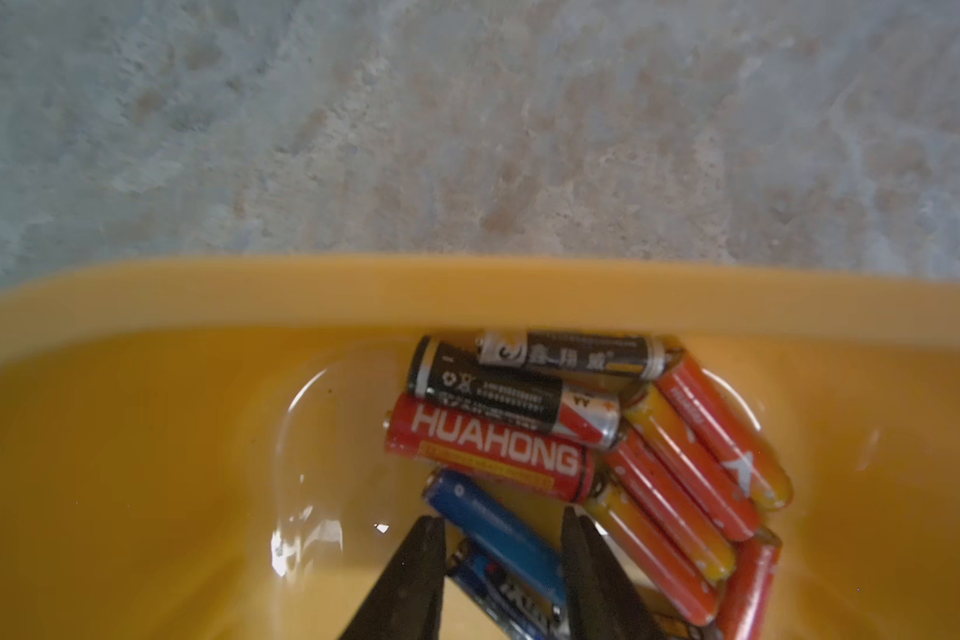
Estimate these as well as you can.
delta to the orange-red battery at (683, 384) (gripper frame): Right by 0.039 meters / up by 0.033 meters / forward by 0.009 meters
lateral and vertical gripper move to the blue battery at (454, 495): Left by 0.013 meters / up by 0.012 meters
